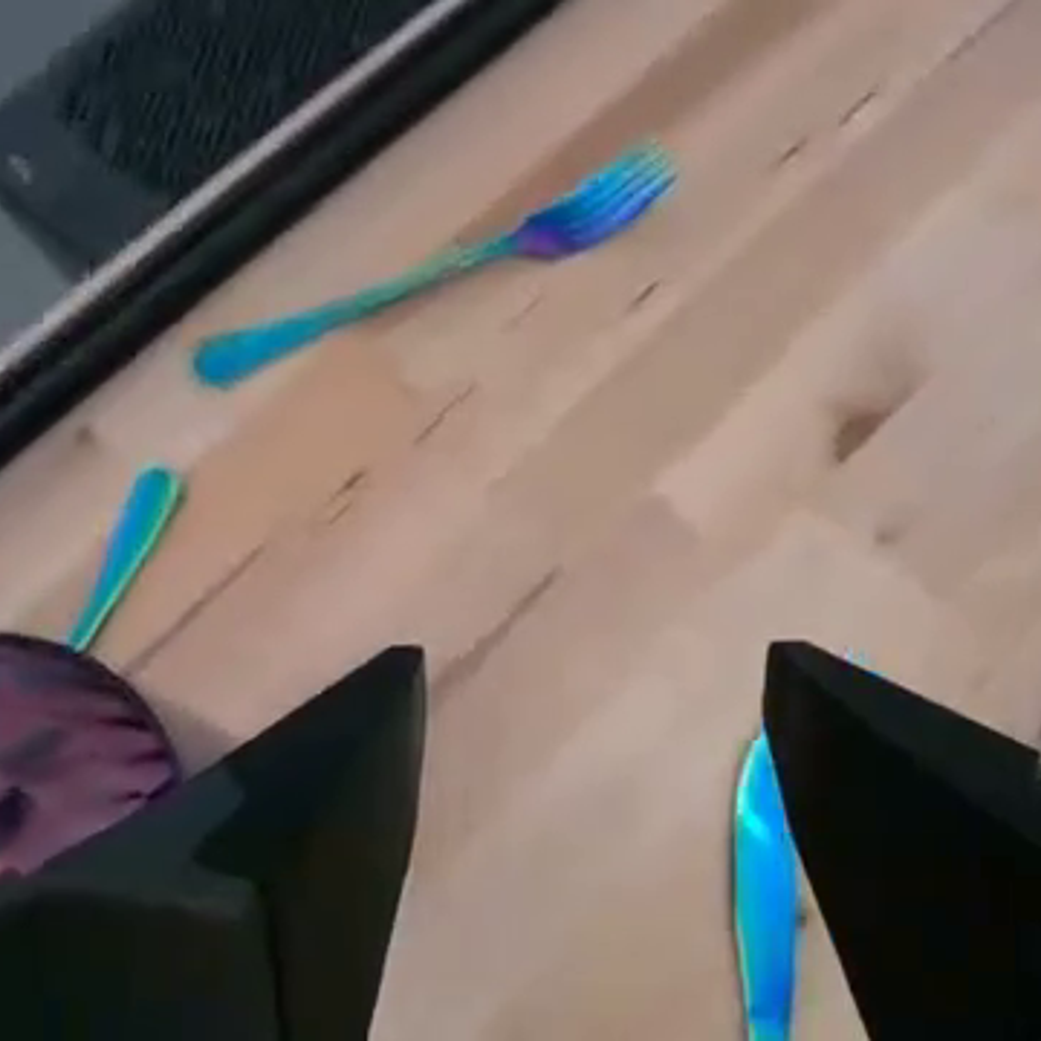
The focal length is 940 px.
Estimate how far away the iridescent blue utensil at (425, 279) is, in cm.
38.4
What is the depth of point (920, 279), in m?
0.369
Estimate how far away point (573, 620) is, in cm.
33.9
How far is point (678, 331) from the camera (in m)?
0.368
